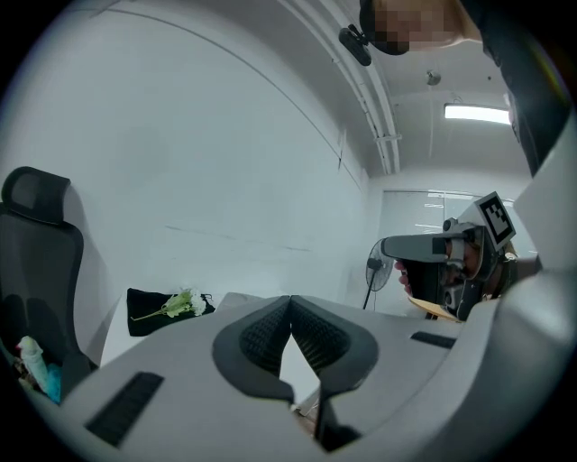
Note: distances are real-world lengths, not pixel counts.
As the crow flies, point column 407, row 177 to point column 367, row 185 is 0.74 m.
Seen from the camera, point column 237, row 128 lies at a depth of 0.58 m.
In this photo, of point column 356, row 160 and point column 178, row 235, the one closer to the camera is point column 178, row 235.
In the real scene, point column 338, row 280 and point column 237, row 128 are separated by 1.87 m, point to point.
From the lens, point column 367, row 185 is about 2.20 m away.
The additional distance from the camera to point column 338, row 280, beyond point column 310, row 172, is 0.66 m.
The range from the camera to point column 407, row 177 is 1.83 m.
